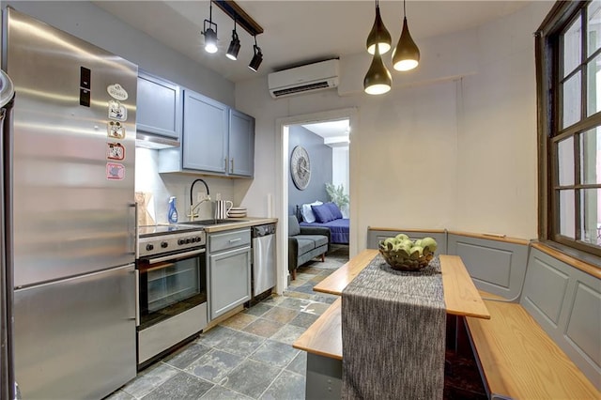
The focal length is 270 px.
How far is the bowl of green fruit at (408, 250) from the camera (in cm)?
145.5
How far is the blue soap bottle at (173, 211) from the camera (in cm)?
277.3
